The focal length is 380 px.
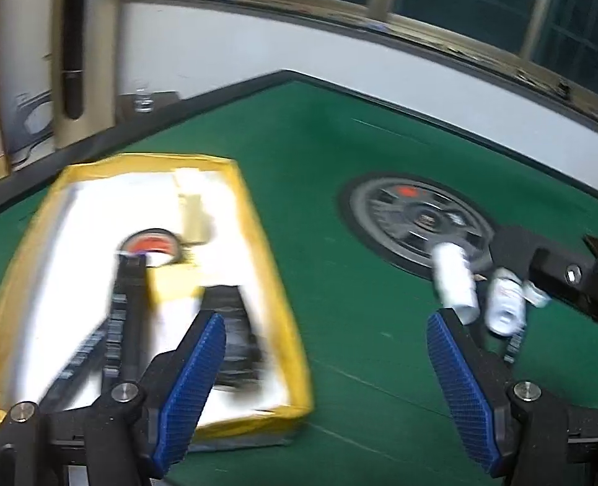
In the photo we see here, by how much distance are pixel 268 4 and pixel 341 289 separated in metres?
1.48

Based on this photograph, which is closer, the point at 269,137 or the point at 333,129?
the point at 269,137

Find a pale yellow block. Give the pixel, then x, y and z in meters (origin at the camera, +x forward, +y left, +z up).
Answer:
(173,282), at (0.245, 0.083, -0.027)

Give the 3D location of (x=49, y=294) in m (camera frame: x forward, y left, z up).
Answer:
(0.246, 0.191, -0.042)

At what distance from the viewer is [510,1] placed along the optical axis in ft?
3.68

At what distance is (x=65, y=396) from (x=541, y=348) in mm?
383

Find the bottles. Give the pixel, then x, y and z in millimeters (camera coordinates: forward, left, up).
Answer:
[455, 279], at (321, -139, -34)

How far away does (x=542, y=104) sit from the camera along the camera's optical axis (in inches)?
44.83

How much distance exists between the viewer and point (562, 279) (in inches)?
3.60

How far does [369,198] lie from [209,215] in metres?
0.20

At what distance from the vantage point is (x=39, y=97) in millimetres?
1635

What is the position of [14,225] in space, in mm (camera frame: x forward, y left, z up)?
(301, 282, 11)

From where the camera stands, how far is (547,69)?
117.4cm

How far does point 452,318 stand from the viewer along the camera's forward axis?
0.340 feet

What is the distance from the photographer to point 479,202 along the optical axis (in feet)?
1.67

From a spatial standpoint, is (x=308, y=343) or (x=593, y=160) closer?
(x=308, y=343)

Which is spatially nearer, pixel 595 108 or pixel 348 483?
pixel 348 483

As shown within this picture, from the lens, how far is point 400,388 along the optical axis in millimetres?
255

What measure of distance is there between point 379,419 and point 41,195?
38.7 centimetres
